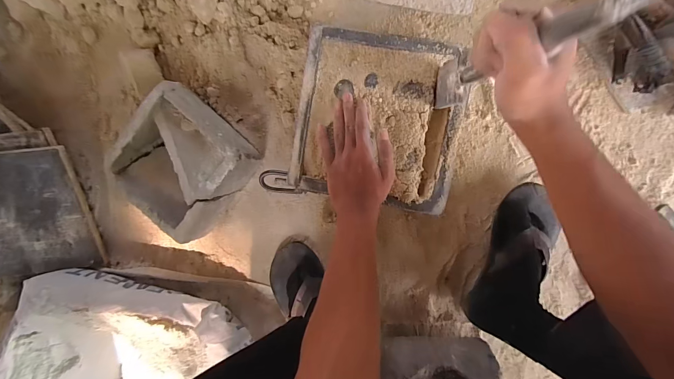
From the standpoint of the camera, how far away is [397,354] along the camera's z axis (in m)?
0.533

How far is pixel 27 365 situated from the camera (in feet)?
1.932

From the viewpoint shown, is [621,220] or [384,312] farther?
[384,312]

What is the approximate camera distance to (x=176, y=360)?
1.867 ft

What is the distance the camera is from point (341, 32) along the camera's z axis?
452 mm

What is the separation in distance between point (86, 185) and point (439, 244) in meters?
0.724

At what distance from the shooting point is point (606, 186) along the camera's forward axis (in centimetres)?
25.6

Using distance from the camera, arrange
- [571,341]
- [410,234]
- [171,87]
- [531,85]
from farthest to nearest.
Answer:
[410,234] → [171,87] → [571,341] → [531,85]

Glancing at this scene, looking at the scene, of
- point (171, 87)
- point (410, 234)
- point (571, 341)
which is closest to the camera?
point (571, 341)

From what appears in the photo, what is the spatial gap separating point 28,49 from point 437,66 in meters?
0.786

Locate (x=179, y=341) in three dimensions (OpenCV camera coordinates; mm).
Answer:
(-287, 276, 571)

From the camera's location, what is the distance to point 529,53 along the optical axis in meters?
0.219

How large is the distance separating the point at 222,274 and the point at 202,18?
1.570ft

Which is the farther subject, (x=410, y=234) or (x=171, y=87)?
(x=410, y=234)

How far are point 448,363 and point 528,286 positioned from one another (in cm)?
17.6

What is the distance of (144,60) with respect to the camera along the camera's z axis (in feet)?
1.814

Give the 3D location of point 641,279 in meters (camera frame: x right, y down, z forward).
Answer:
(0.247, 0.073, 0.255)

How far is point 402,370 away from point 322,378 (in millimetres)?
334

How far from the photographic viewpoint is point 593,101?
53.2cm

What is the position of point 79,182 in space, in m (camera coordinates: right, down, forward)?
(-0.523, -0.014, 0.638)

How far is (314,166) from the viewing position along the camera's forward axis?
18.78 inches

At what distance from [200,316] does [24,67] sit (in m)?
0.613

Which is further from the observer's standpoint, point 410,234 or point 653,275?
point 410,234
